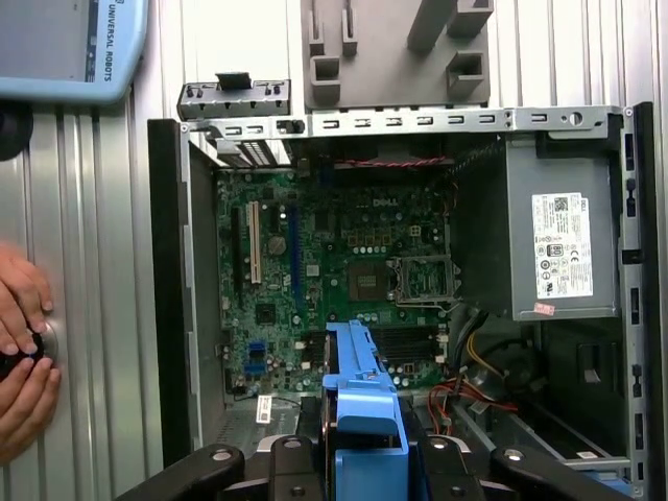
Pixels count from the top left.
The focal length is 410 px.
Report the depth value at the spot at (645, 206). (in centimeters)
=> I'd estimate 29.5 centimeters.
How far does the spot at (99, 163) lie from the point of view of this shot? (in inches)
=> 18.1 inches or so.
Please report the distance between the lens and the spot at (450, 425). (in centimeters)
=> The camera is 41.9 centimeters from the spot at (450, 425).
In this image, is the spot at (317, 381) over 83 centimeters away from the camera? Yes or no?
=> No
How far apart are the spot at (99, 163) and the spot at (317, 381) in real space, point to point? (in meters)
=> I get 0.344 meters.
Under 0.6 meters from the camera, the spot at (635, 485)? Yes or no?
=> Yes
